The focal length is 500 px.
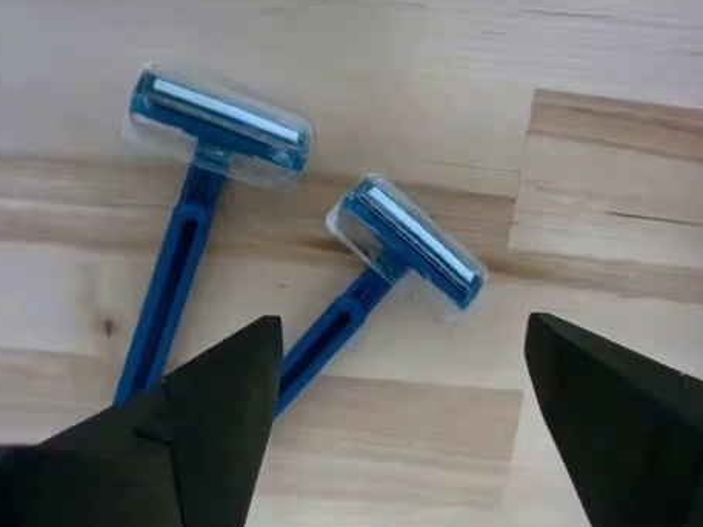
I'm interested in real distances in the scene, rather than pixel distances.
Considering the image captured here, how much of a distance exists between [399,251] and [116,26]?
0.296 ft

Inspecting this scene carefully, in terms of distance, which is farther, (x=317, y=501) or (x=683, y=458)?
(x=317, y=501)

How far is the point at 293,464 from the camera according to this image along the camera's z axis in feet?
0.521

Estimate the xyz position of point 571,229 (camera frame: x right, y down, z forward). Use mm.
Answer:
(63, -10, 140)

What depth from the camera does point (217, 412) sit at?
0.237ft

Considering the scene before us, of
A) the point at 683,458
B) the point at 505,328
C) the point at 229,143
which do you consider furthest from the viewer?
the point at 505,328

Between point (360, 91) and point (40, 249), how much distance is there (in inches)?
3.84

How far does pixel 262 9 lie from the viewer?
0.409ft

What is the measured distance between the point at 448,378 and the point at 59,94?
0.434 feet

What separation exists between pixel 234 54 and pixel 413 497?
143mm

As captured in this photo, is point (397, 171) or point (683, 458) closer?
point (683, 458)

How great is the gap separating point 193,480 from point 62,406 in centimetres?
11.1

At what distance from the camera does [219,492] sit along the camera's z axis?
0.073m

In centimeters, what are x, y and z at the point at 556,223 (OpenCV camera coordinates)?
(5.8, -1.1, 14.0)

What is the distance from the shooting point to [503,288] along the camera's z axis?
0.474 ft

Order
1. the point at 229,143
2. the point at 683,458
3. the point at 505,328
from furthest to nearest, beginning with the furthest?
the point at 505,328 > the point at 229,143 > the point at 683,458

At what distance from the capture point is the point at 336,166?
13.5 cm

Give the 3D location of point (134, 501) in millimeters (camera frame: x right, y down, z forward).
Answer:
(-22, 24, 52)

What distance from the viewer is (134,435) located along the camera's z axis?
0.197 feet

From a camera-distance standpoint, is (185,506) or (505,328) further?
(505,328)

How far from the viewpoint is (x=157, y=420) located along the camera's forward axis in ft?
0.209

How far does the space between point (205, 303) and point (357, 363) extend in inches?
1.87

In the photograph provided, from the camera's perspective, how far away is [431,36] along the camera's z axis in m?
0.127
